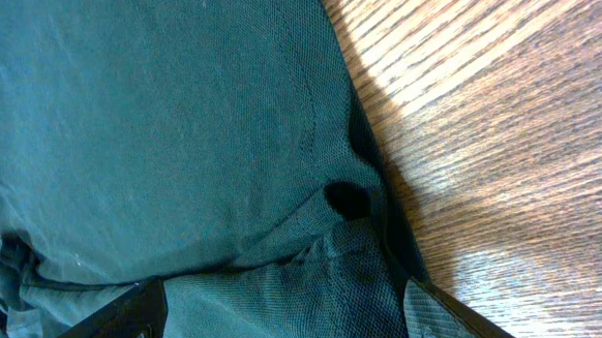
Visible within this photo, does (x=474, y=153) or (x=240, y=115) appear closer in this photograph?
(x=474, y=153)

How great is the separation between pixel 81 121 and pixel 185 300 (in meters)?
0.133

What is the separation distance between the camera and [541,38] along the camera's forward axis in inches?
3.18

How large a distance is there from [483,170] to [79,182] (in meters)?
0.258

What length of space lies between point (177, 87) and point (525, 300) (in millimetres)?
155

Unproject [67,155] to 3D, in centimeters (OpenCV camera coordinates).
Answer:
(-16.9, -1.0, 23.7)

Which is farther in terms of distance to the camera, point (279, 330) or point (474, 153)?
point (279, 330)

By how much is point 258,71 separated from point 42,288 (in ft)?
1.212

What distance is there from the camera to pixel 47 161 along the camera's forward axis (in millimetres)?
261

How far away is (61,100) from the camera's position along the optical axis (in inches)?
8.68

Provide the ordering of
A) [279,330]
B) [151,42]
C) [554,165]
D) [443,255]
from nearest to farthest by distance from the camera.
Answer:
1. [554,165]
2. [443,255]
3. [279,330]
4. [151,42]

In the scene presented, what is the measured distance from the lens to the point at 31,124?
259mm

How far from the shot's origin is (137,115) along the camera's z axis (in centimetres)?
17.7

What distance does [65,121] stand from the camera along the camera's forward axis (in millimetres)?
225

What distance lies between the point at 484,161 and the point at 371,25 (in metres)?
0.051

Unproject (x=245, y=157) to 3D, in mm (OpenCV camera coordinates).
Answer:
(-24, -5, 142)

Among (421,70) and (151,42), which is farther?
(151,42)

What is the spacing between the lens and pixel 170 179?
6.92 inches

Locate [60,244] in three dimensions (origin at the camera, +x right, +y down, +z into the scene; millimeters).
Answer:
(-219, 69, 297)

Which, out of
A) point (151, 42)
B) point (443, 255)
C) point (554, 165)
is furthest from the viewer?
point (151, 42)

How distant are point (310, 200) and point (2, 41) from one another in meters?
0.280

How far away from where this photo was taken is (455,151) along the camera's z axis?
0.320 ft

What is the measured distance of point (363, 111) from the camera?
0.109 meters
